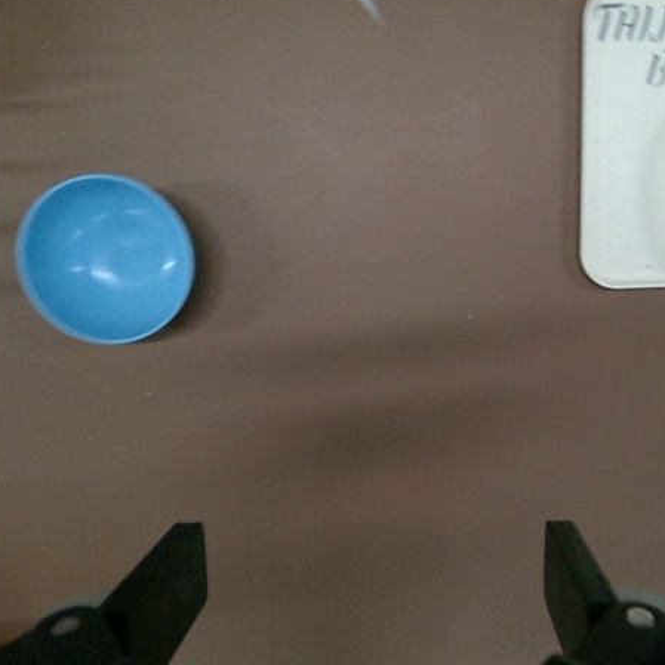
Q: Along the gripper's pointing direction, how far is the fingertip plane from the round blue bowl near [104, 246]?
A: 33.2 cm forward.
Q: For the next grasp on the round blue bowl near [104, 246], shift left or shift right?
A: Left!
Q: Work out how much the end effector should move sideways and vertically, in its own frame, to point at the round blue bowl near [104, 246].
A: 25.4 cm left, 9.3 cm up.
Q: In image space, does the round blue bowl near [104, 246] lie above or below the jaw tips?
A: Above.
